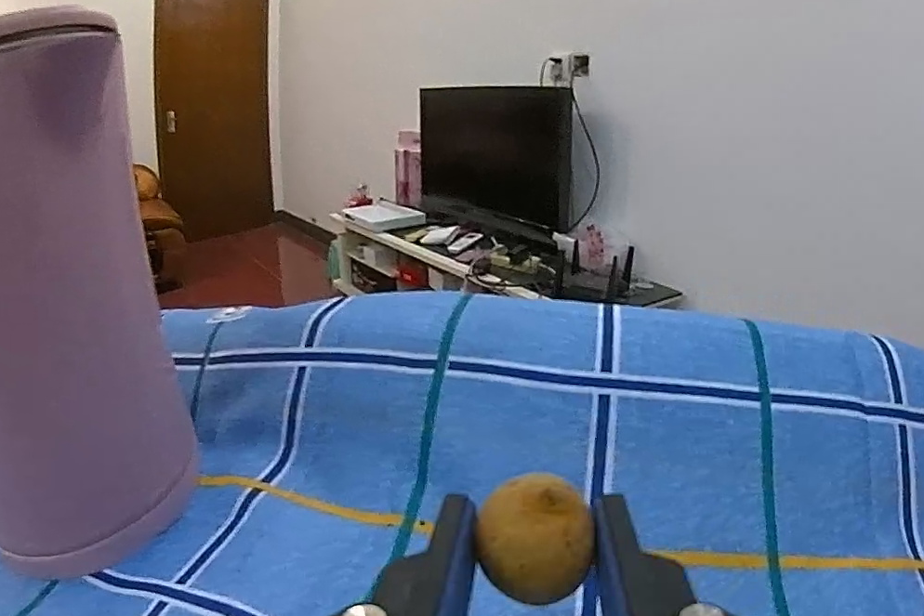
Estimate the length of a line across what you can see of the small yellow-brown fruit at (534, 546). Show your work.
Physical size ≈ 2.7 cm
Edges: (530, 474), (538, 604)
Size in pixels = √((538 − 530)² + (604 − 474)²) = 130 px
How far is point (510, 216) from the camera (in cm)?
178.7
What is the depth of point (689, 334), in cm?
28.2
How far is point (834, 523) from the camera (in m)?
0.23
